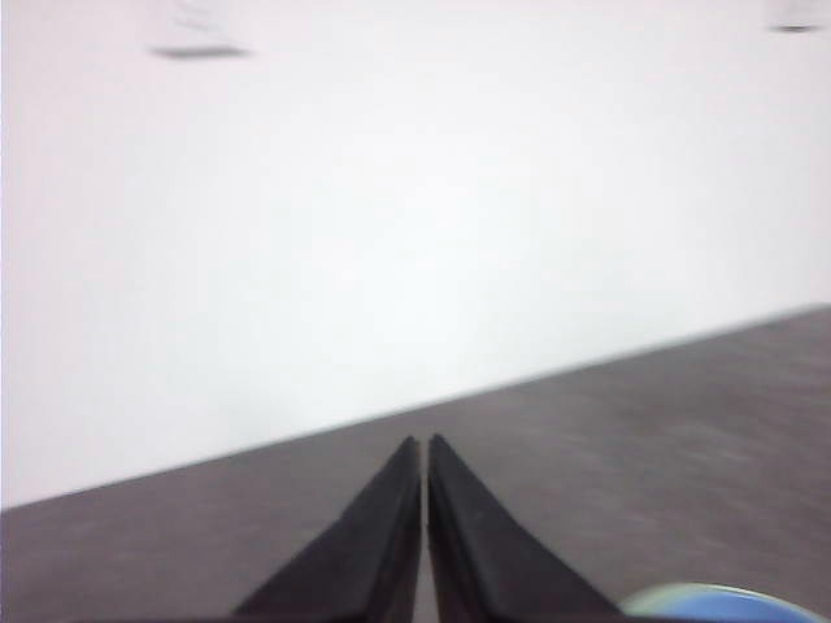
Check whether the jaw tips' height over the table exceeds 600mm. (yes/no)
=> no
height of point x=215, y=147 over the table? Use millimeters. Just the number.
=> 371
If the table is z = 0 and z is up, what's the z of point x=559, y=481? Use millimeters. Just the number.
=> 0
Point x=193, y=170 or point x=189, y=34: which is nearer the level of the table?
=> point x=193, y=170
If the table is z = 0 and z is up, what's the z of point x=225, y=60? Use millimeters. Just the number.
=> 457
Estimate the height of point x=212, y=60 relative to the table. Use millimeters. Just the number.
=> 457
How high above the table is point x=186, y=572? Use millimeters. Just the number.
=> 0
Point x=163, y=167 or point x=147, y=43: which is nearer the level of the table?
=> point x=163, y=167
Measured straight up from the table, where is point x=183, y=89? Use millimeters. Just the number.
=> 431
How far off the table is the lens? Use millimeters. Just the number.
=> 408
